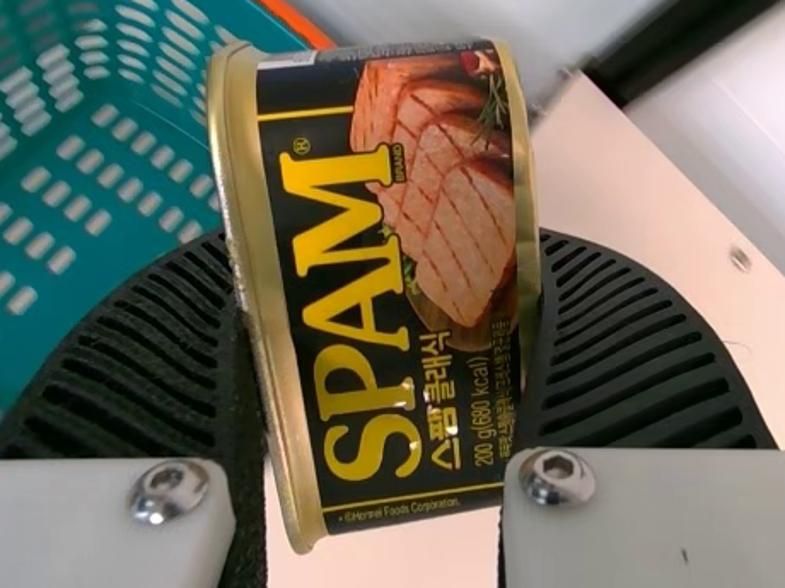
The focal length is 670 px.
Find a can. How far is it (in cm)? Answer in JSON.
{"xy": [374, 166], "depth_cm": 10.2}
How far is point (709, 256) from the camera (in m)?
0.45
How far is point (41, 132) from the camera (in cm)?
48.9
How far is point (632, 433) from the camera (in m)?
0.08
